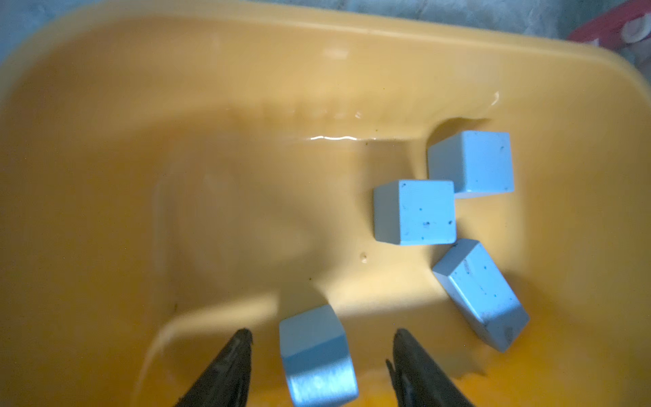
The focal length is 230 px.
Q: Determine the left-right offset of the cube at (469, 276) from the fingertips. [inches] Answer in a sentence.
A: The sideways correction needed to align the end effector with the cube at (469, 276) is 3 in right.
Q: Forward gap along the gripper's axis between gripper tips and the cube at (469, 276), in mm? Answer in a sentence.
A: Only counting the approach direction, the cube at (469, 276) is forward of the fingertip plane by 38 mm.
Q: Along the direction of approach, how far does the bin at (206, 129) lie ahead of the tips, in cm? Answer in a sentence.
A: Along the gripper's pointing direction, the bin at (206, 129) lies ahead of the fingertips by 6 cm.
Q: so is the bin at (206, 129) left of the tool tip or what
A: Yes.
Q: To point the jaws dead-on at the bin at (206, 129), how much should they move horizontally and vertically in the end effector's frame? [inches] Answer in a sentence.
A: The alignment correction needed for the bin at (206, 129) in the gripper frame is 2 in left and 3 in up.
